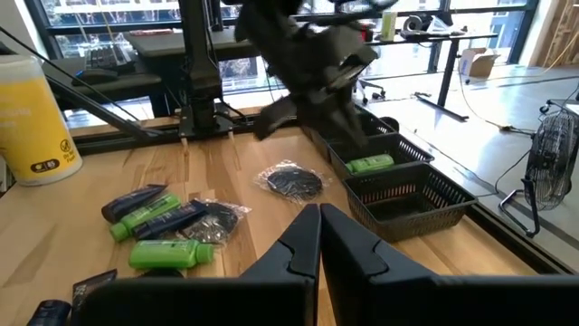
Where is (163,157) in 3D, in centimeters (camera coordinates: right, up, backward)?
(-28.2, 1.2, -62.4)

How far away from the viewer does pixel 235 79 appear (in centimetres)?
349.3

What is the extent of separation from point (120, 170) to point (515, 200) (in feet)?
6.840

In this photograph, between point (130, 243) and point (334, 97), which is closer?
point (334, 97)

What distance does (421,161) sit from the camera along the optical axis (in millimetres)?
482

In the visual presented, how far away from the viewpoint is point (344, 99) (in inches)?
13.56

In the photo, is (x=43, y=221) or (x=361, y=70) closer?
(x=361, y=70)

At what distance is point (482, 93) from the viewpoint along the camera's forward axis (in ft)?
11.722

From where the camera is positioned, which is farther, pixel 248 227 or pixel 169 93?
pixel 169 93

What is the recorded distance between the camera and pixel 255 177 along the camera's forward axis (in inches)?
21.55

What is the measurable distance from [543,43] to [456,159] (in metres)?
3.756

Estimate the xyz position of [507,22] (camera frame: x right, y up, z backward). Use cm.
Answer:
(315.8, 209.0, -433.2)

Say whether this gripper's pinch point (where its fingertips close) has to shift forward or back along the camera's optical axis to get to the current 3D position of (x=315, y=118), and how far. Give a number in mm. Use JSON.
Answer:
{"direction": "forward", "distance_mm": 225}

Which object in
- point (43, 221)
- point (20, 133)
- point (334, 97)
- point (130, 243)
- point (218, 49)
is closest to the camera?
point (334, 97)

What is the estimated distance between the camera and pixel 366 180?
1.492 feet

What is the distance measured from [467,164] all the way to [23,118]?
2.435m

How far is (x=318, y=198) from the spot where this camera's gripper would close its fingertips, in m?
0.383

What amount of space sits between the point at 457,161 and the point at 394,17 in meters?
1.217

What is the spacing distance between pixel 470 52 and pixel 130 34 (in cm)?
419.2

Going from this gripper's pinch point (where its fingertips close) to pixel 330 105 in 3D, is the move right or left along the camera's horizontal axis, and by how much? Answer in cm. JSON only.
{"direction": "right", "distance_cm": 2.9}

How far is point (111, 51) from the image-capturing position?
3.875ft

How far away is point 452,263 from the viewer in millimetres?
368

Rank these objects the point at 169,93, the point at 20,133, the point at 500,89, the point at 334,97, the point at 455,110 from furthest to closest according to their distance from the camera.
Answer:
1. the point at 500,89
2. the point at 455,110
3. the point at 169,93
4. the point at 20,133
5. the point at 334,97

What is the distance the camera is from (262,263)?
63mm

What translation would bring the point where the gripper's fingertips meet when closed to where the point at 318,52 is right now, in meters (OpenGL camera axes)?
(0.014, 0.135, -0.200)

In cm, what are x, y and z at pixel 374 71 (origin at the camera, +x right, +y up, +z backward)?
(102.9, 117.7, -380.8)

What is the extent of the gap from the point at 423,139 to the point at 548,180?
1116 mm
